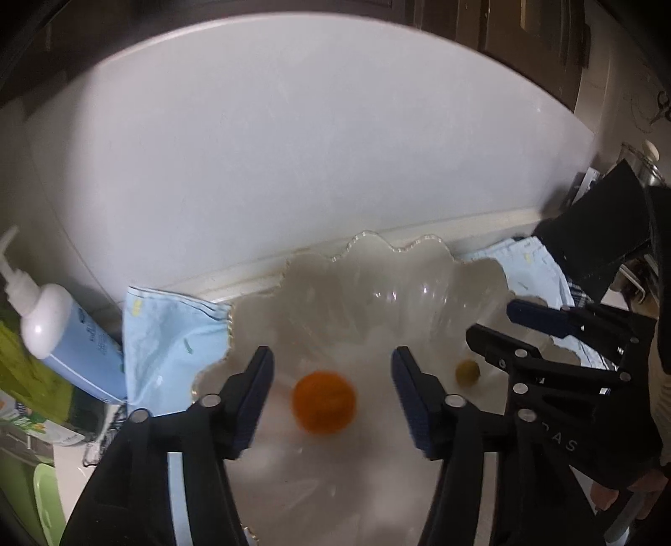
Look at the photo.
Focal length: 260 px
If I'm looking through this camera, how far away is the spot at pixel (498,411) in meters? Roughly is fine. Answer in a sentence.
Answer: The depth is 0.17 m.
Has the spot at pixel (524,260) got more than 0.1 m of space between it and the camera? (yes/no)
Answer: Yes.
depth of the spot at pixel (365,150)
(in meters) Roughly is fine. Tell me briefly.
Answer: Maybe 0.17 m.
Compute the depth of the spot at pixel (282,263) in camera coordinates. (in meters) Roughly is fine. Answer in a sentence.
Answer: It's about 0.22 m away.
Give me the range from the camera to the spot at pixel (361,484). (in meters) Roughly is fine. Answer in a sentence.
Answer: It's 0.14 m away.
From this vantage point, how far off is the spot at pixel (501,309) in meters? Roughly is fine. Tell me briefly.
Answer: Estimated at 0.20 m.
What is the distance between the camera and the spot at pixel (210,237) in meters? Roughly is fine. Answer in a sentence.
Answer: The spot at pixel (210,237) sits about 0.18 m away.
